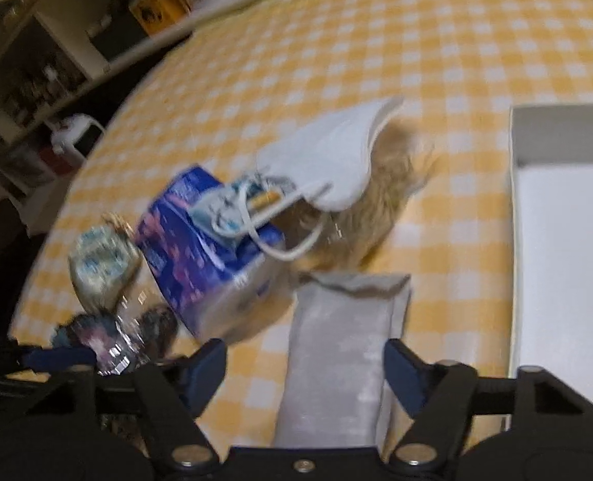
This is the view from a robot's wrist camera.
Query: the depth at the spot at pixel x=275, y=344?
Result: I'd estimate 24.2 centimeters.
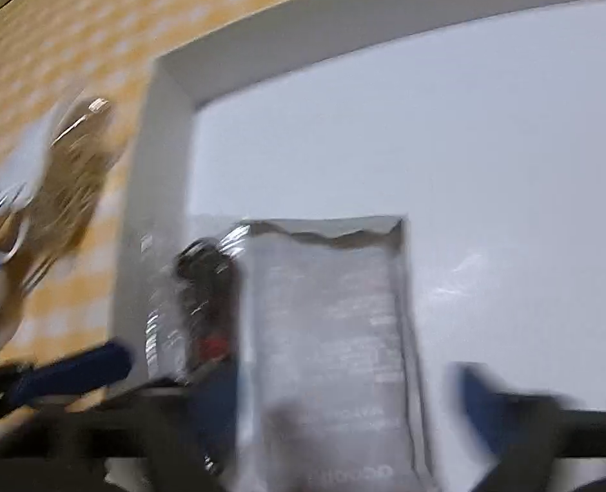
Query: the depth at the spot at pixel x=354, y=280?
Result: I'd estimate 21.4 centimeters.
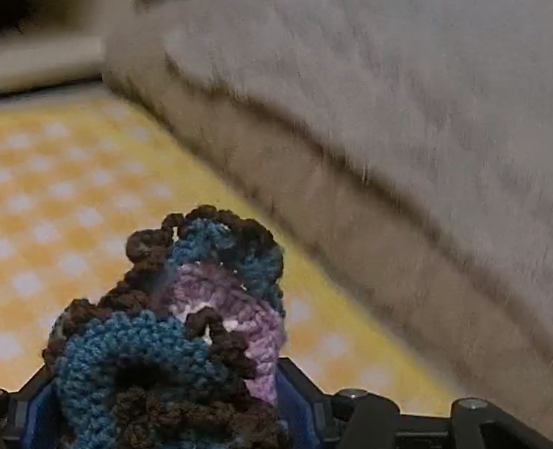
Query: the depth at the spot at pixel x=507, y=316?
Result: I'd estimate 37.5 centimeters.
